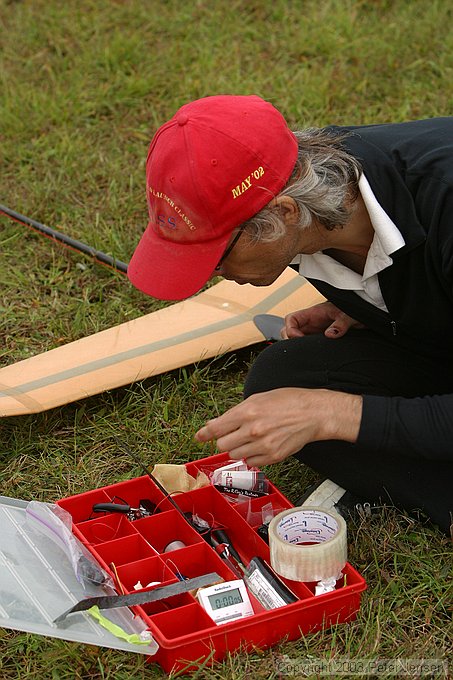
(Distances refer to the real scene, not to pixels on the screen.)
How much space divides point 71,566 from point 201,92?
5010mm

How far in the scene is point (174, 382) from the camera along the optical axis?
6.06m

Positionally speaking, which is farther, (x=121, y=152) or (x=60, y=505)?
(x=121, y=152)

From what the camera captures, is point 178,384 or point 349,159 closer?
point 349,159

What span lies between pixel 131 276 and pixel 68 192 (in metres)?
3.87

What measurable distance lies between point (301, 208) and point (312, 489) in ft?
3.87

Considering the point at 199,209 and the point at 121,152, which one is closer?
the point at 199,209

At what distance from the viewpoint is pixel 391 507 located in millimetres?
4920

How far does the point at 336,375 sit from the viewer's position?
5.10 meters

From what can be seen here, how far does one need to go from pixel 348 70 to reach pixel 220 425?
5405 millimetres

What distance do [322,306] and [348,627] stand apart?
143 cm

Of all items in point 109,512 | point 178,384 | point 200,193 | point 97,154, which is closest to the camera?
point 200,193

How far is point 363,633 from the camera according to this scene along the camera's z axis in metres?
4.28

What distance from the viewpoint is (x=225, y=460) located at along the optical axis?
5.12m

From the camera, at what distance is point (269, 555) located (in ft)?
14.9

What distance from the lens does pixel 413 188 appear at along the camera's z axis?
430 cm

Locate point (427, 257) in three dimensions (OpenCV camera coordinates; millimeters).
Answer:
(477, -196, 4296)

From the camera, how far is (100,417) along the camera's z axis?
5.88 meters

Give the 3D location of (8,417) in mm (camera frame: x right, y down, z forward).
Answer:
(-696, 247, 5779)

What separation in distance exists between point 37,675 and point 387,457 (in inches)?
45.2

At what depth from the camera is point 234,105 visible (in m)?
4.10

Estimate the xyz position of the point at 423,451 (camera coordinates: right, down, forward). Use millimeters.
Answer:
(453, 256, 4162)

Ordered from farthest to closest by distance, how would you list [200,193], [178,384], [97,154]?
[97,154] → [178,384] → [200,193]
